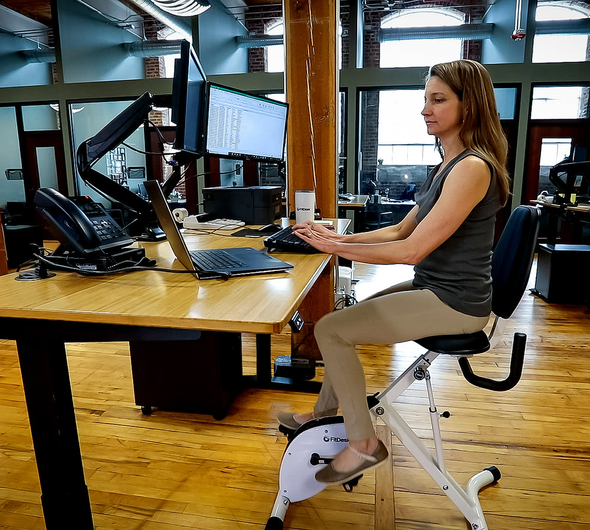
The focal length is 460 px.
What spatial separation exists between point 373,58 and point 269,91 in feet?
7.03

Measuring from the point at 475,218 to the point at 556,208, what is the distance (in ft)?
15.5

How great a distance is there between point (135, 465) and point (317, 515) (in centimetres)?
73

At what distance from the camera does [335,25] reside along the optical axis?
2457 mm

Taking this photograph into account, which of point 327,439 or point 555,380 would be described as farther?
point 555,380

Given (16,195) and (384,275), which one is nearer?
(384,275)

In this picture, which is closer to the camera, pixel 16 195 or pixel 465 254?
pixel 465 254

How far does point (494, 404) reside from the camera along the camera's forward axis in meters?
2.23

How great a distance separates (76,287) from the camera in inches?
42.7

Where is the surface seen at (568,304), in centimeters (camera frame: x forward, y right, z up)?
(392, 234, -34)

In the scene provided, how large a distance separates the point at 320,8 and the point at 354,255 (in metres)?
1.76

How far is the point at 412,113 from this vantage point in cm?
820

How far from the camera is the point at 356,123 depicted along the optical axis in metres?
6.57

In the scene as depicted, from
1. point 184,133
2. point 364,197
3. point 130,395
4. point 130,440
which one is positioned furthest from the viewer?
point 364,197

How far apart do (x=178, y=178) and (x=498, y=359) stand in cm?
215

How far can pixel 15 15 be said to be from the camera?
7520 millimetres

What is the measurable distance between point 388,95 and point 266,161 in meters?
6.66

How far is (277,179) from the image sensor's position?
8.24m

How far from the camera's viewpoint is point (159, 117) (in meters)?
8.56

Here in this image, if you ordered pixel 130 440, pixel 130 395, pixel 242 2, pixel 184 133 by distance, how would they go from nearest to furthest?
pixel 184 133, pixel 130 440, pixel 130 395, pixel 242 2

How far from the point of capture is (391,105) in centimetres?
823

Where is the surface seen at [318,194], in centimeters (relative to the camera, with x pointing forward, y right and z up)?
(263, 14, 40)

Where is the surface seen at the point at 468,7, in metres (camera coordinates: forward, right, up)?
(7.12, 2.70, 3.99)
